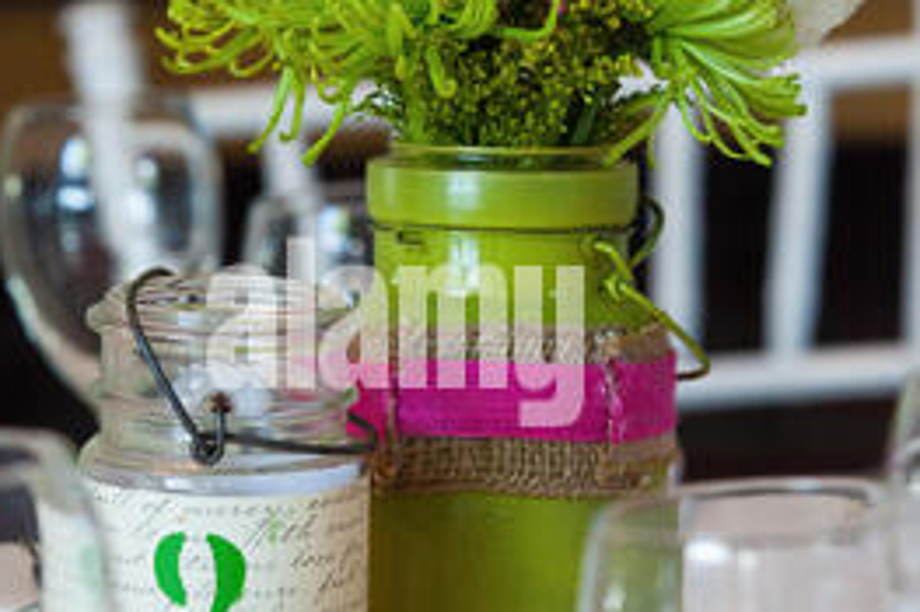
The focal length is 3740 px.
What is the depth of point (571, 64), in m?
1.07
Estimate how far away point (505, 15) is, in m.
1.08
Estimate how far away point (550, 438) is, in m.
1.11
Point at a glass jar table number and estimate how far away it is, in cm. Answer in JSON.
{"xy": [229, 512], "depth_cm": 101.7}
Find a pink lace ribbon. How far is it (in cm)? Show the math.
Position in the image: (522, 400)
Endpoints: (362, 396), (673, 400)
Apparent size = √((673 − 362)² + (400 − 396)²) = 311 px
Physical size ≈ 9.2 cm
Distance = focal length × physical size / apparent size = 3740 × 9.2 / 311 = 110.6 cm
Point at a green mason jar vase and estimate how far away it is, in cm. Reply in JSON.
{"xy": [501, 487], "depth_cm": 110.8}
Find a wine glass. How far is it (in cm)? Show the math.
Position in the image: (99, 215)
Endpoints: (33, 340), (159, 96)
Apparent size = √((159 − 33)² + (340 − 96)²) = 275 px
Physical size ≈ 10.8 cm
Distance = focal length × physical size / apparent size = 3740 × 10.8 / 275 = 146.9 cm
